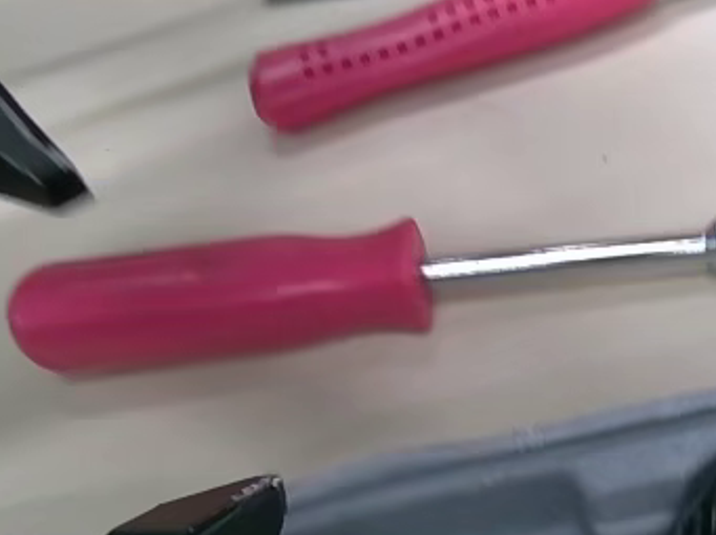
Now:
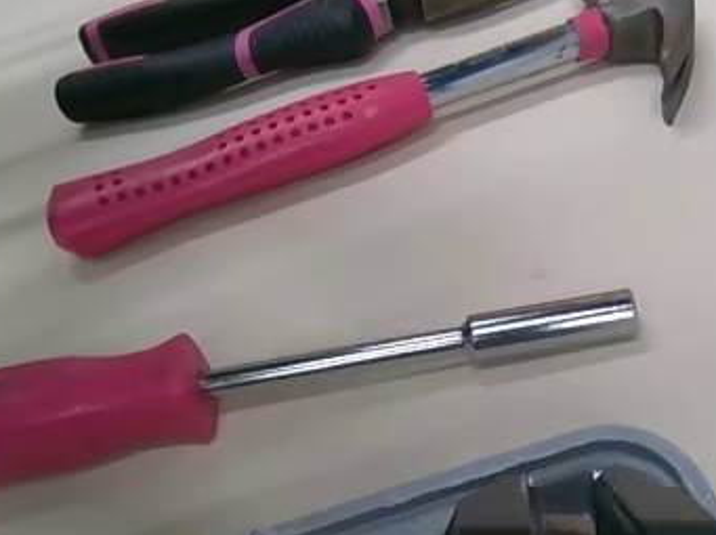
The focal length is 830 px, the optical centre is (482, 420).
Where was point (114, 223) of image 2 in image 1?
[318, 96]
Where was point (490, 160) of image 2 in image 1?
out of view
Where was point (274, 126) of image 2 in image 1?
[489, 0]
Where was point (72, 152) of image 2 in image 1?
[257, 18]
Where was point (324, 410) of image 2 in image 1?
[545, 309]
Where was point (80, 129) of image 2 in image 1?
out of view
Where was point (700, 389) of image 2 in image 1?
out of view
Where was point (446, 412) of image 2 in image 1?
[681, 321]
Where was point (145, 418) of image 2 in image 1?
[366, 303]
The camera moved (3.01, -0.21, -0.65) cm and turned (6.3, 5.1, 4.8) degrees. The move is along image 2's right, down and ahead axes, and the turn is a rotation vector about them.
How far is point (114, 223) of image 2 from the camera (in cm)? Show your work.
In image 1: (318, 96)
Lens distortion: small
With the camera's turn undone = (318, 96) rotated by (-6.3, -5.1, -4.8) degrees = (224, 209)
Disparity in x = 224 - 114 = 110 px
Pixels from centre = 224 - 482 = -258 px
Depth = (focal length * move right - pixels from centre * move ahead) / disparity = (830 * 3.01 - (-258) * (-0.65)) / 110 = (2498.3 - 167.7) / 110 = 2330.6 / 110 = 21.2 cm
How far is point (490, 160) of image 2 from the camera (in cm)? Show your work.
In image 1: out of view, so can't triangulate
Depth: about 22.0 cm
